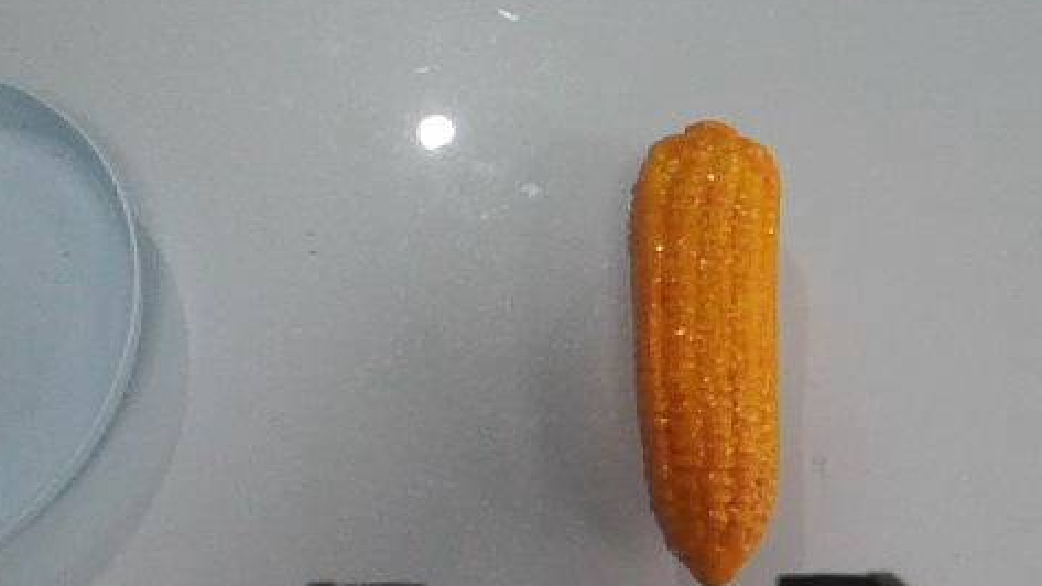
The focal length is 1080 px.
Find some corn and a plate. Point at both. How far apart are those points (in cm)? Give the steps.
Corn: at (708, 183), depth ≈ 31.6 cm
Plate: at (7, 243), depth ≈ 37.6 cm
Gap across the image ≈ 23.4 cm
Depth gap = 37.6 − 31.6 = 6.0 cm
Straight-line distance = √(gap across the image² + depth gap²) = √(23.4² + 6.0²) = 24.2 cm
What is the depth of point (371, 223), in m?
0.369
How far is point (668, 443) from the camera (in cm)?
30.1
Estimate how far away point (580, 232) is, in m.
0.362
